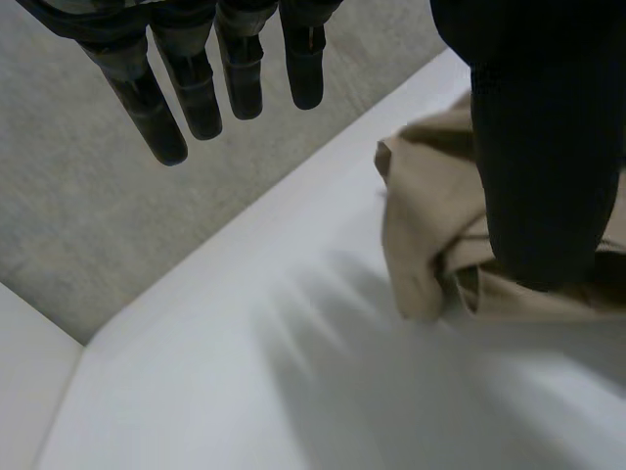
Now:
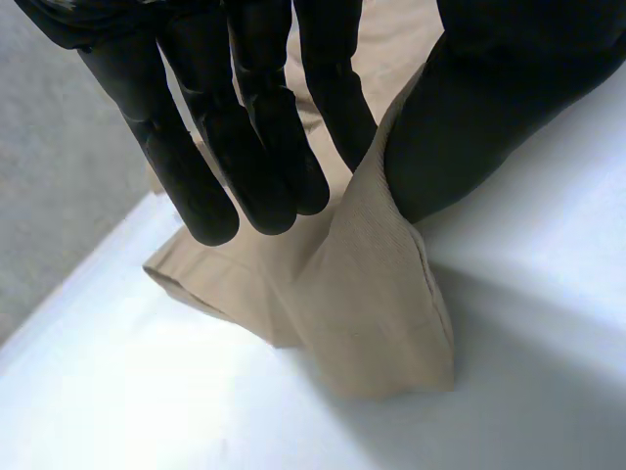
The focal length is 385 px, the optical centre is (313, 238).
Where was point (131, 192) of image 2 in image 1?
[261, 179]
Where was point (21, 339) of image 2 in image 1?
[129, 317]
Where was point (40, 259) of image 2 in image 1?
[161, 236]
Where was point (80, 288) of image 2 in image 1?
[198, 273]
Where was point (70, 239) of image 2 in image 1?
[193, 220]
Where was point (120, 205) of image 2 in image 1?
[248, 191]
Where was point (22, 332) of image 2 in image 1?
[130, 310]
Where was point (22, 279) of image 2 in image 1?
[141, 254]
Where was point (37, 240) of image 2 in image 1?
[162, 215]
